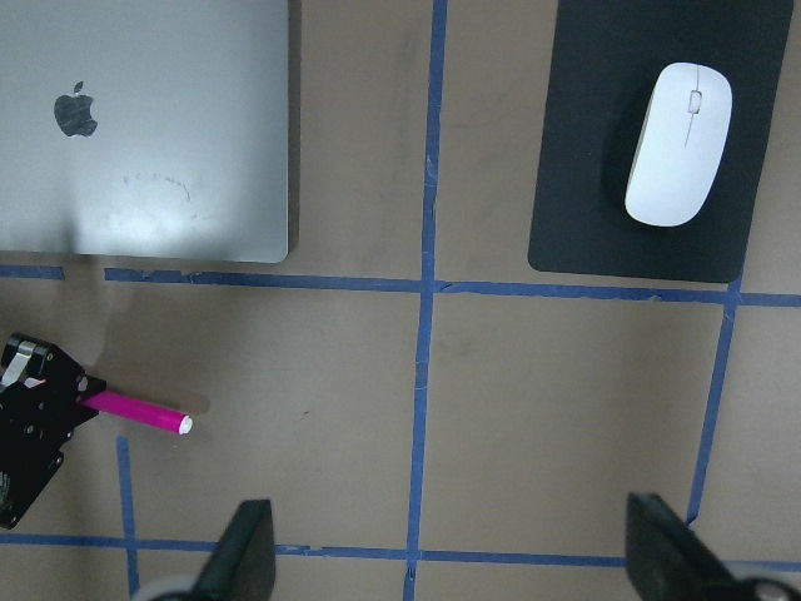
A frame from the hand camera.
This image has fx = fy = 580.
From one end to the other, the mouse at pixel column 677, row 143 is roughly 4.4 in.
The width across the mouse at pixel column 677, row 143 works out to 2.4 in.
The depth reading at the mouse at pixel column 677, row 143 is 15.8 in.
